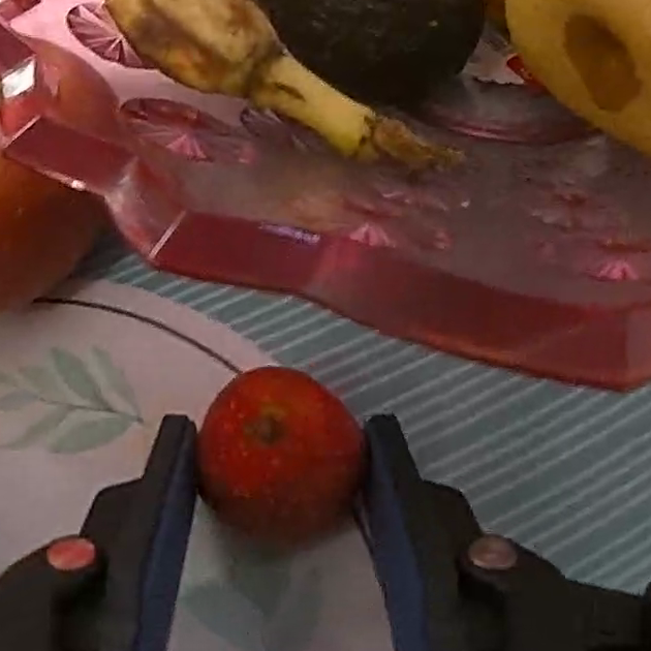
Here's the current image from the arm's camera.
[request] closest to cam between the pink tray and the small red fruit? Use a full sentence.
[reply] Between the small red fruit and the pink tray, the nearer to the camera turns out to be the pink tray.
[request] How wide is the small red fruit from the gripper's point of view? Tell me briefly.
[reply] The small red fruit has a width of 3.0 cm.
